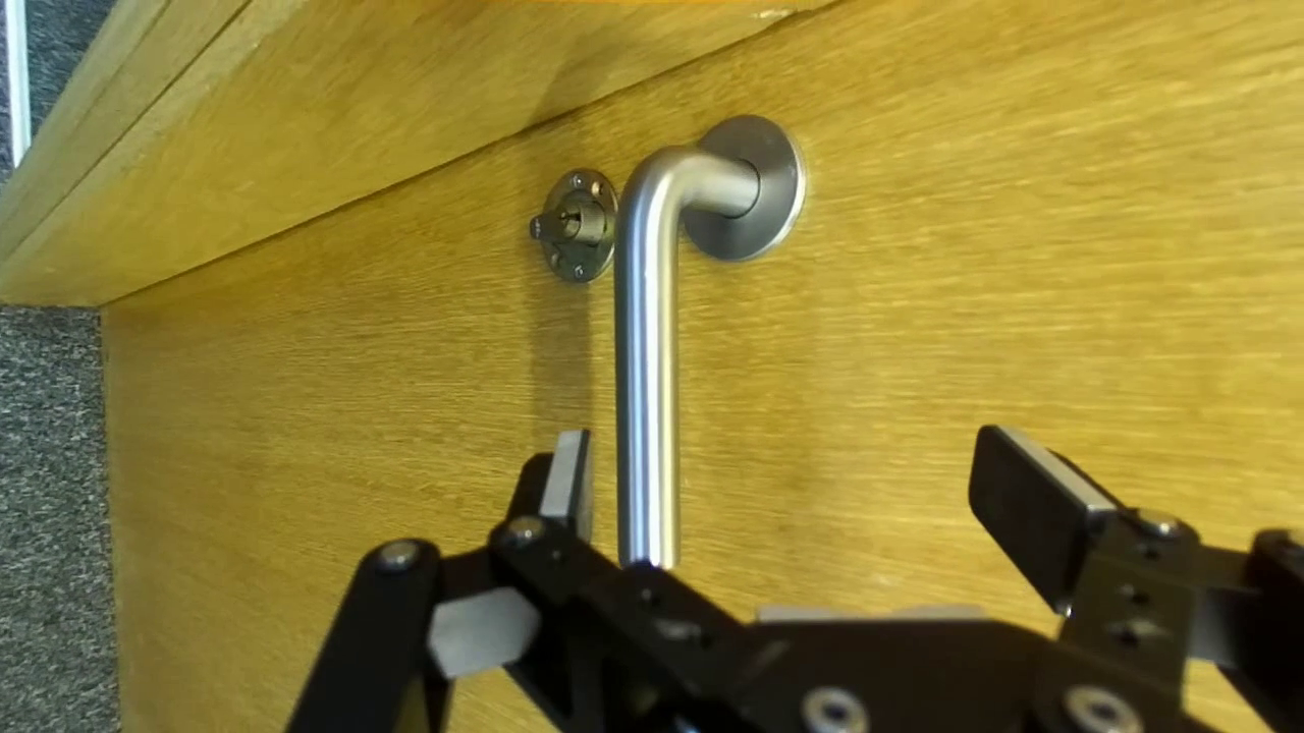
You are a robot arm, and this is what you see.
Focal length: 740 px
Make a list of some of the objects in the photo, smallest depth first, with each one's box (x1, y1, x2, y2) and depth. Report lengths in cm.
- wooden door: [104, 0, 1304, 731], 18.1 cm
- silver metal door handle: [615, 116, 805, 568], 23.2 cm
- metal door lock: [530, 169, 617, 283], 28.8 cm

